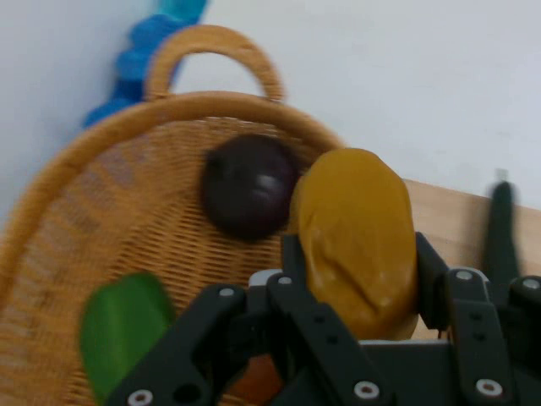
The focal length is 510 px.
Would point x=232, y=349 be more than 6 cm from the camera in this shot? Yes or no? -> yes
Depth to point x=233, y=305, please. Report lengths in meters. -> 0.134
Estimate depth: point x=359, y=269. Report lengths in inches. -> 6.5
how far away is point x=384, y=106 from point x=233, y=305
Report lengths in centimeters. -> 38.5
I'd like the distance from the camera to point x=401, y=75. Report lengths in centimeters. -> 49.7
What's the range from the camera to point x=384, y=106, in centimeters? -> 48.3
